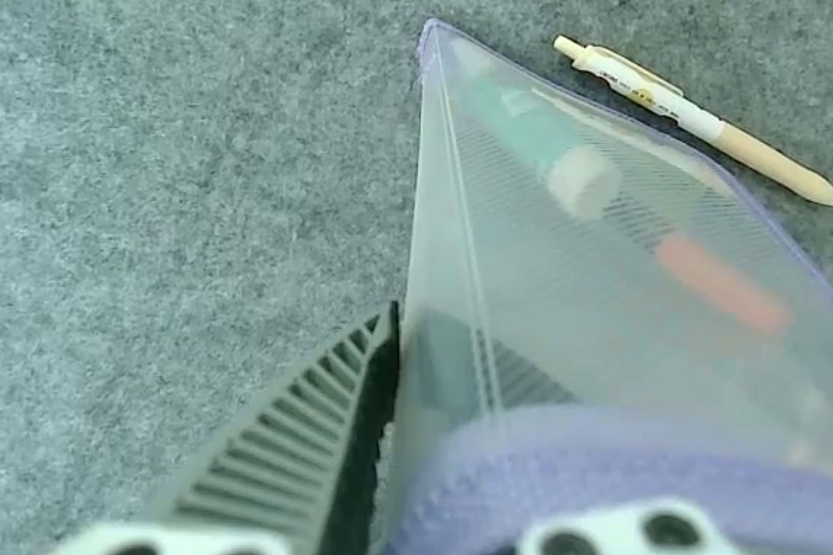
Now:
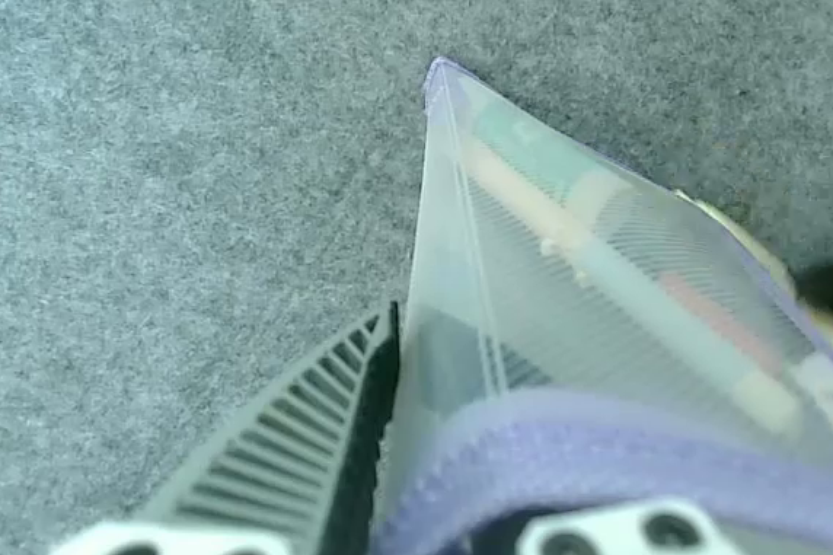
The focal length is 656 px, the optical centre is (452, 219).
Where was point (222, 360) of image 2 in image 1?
[122, 375]
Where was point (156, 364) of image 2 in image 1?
[54, 391]
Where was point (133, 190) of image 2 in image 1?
out of view
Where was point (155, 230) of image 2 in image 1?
[21, 254]
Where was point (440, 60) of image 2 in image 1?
moved
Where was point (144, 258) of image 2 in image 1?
[17, 284]
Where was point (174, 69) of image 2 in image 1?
[4, 79]
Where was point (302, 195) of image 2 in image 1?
[171, 191]
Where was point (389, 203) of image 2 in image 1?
[268, 183]
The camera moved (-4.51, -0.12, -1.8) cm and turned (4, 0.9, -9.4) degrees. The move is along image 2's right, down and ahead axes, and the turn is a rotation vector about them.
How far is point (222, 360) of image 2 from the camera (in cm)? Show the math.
In image 1: (122, 375)
Lens distortion: small
Without the rotation = (122, 375) rotated by (-4, -0.9, 9.4) degrees = (78, 367)
Disparity in x = 78 - 222 = -144 px
Pixels from centre = 78 - 452 = -374 px
Depth = (focal length * move right - pixels from centre * move ahead) / disparity = (656 * (-4.51) - (-374) * (-1.8)) / (-144) = (-2958.56 - 673.2) / (-144) = -3631.76 / (-144) = 25.2 cm
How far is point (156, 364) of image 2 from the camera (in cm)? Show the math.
In image 1: (54, 391)
Lens distortion: small
Without the rotation = (54, 391) rotated by (-4, -0.9, 9.4) degrees = (5, 372)
Disparity in x = 5 - 156 = -151 px
Pixels from centre = 5 - 452 = -447 px
Depth = (focal length * move right - pixels from centre * move ahead) / disparity = (656 * (-4.51) - (-447) * (-1.8)) / (-151) = (-2958.56 - 804.6) / (-151) = -3763.16 / (-151) = 24.9 cm
